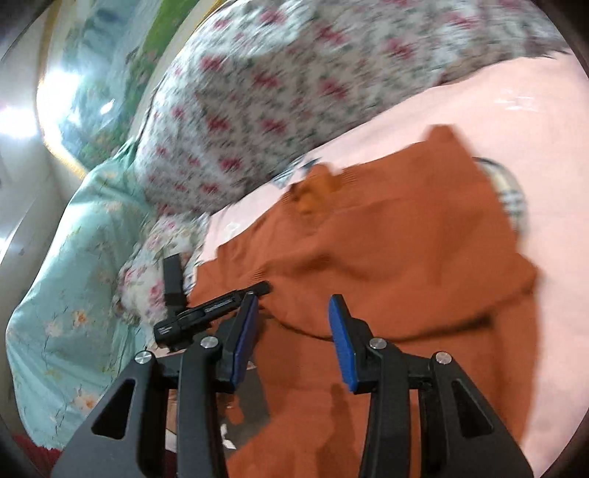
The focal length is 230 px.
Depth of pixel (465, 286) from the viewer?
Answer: 13.4 cm
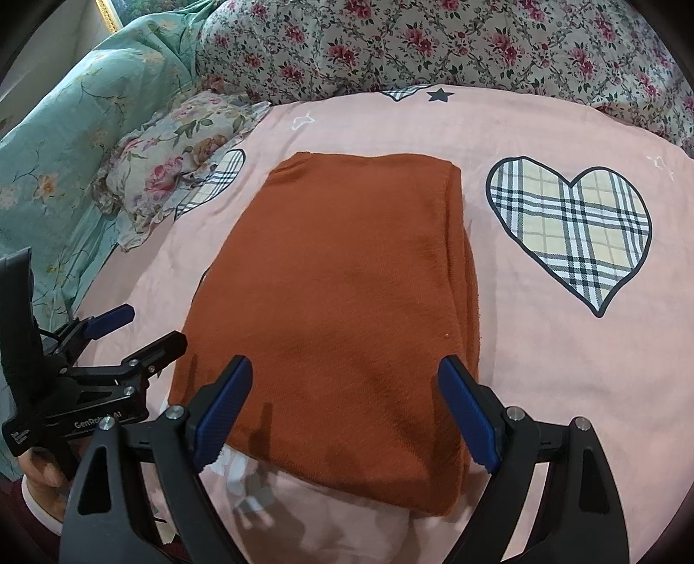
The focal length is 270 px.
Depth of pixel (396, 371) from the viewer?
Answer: 13.5 cm
